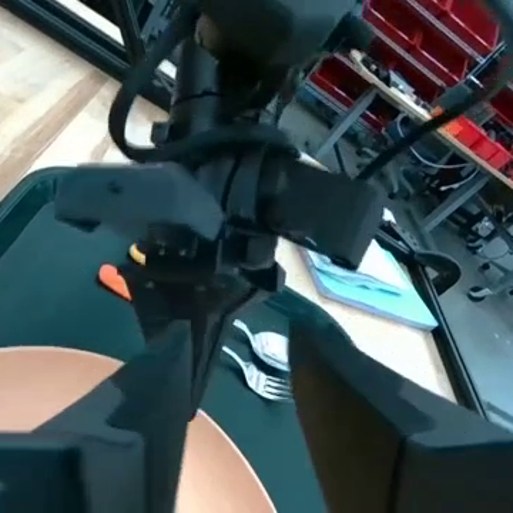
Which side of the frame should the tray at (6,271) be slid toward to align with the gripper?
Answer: Right.
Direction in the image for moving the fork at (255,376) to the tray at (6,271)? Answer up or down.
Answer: Up.
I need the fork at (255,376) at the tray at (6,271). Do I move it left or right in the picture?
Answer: Left.
